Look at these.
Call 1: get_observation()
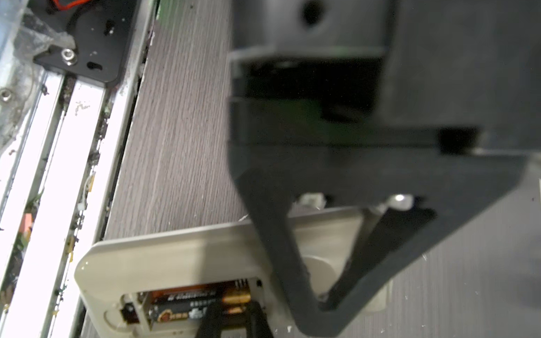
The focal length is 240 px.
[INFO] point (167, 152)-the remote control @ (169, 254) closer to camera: The remote control @ (169, 254)
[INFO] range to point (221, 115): 23.5 cm
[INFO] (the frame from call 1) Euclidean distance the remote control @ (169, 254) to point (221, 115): 17.2 cm
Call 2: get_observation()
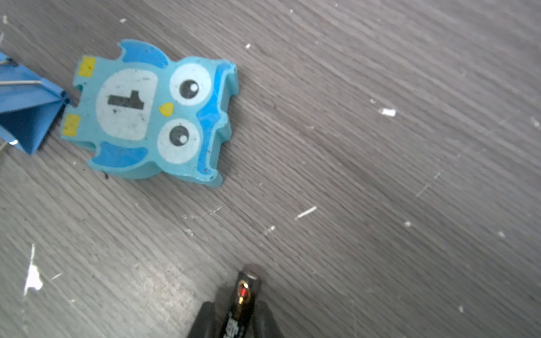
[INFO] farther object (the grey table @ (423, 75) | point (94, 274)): The grey table @ (423, 75)
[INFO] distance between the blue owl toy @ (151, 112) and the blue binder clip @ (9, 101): 6.3 cm
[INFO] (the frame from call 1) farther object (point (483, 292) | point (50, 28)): Point (483, 292)
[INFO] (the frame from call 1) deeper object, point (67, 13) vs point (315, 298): Point (67, 13)
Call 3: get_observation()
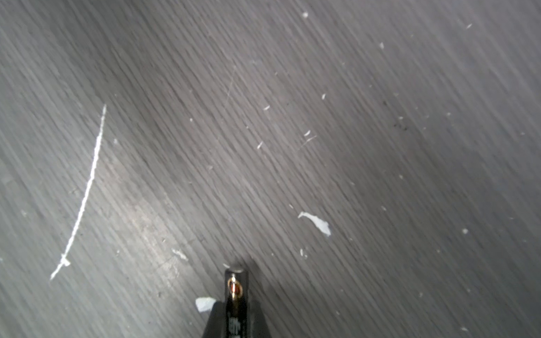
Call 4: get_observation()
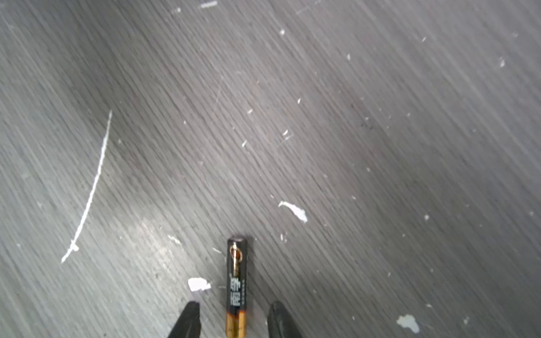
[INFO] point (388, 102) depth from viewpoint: 13.3 cm
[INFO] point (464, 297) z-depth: 12.9 cm
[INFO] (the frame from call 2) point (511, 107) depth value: 12.4 cm
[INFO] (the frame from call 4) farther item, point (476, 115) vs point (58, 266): Point (476, 115)
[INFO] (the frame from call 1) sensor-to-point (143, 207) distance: 18.4 cm
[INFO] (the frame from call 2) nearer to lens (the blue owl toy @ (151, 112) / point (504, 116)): The blue owl toy @ (151, 112)
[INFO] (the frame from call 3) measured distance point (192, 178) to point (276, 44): 6.9 cm
